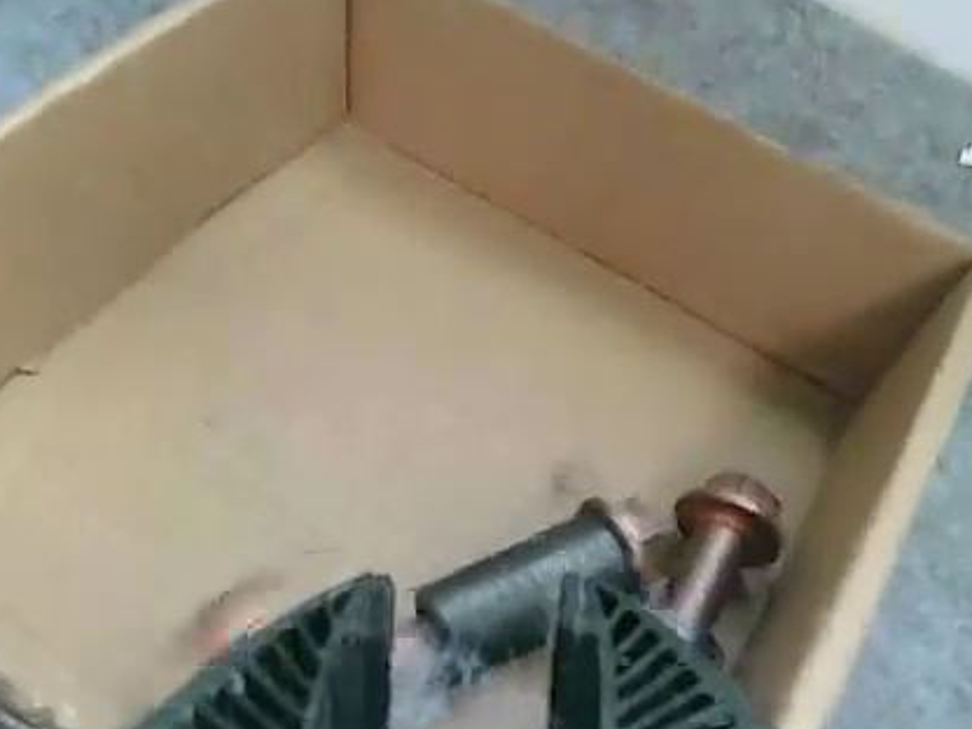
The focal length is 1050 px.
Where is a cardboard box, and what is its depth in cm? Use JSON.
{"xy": [351, 262], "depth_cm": 22.7}
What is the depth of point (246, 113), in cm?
21.7
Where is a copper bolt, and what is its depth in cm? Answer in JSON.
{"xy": [725, 519], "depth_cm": 18.5}
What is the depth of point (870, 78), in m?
0.299
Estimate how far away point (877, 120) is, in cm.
28.8
